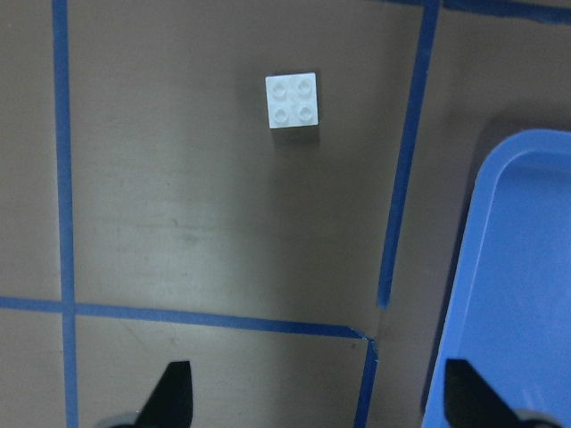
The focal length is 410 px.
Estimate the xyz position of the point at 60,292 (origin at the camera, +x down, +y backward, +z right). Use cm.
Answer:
(6.0, -31.9, -17.6)

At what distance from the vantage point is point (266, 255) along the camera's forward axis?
12.34 inches

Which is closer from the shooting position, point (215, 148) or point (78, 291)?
point (215, 148)

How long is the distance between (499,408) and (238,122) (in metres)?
0.232

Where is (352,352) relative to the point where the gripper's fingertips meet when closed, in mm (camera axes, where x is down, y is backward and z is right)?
(53, -173, 40)

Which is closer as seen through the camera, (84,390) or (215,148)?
(215,148)

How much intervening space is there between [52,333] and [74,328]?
1.9 centimetres

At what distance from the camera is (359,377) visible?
1.110ft

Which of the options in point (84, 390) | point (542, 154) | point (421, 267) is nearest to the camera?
point (542, 154)

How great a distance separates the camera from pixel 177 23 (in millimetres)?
274

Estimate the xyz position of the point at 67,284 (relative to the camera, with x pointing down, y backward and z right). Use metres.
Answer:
(0.053, -0.317, -0.169)

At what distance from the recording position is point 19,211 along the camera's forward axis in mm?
303

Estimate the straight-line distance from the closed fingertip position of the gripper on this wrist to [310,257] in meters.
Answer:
0.156

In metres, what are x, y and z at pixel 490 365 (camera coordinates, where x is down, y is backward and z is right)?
(0.121, -0.334, 0.164)

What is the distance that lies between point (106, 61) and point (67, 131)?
2.23 inches

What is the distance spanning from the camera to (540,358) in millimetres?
334

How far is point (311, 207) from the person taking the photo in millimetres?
305

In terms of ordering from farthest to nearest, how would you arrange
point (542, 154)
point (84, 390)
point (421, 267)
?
1. point (84, 390)
2. point (421, 267)
3. point (542, 154)

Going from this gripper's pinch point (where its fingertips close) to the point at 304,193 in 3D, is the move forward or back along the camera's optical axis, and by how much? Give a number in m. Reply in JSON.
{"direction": "forward", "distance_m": 0.142}

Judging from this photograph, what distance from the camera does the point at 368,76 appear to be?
11.12 inches

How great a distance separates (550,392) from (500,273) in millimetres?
120

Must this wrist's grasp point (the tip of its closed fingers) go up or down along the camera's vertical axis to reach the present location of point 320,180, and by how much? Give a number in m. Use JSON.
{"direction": "up", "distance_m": 0.083}

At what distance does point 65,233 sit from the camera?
0.308 metres

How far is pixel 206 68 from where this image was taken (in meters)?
0.281

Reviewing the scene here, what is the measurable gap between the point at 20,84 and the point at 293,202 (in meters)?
0.205

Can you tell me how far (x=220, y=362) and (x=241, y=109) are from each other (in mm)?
200

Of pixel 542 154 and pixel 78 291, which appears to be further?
pixel 78 291
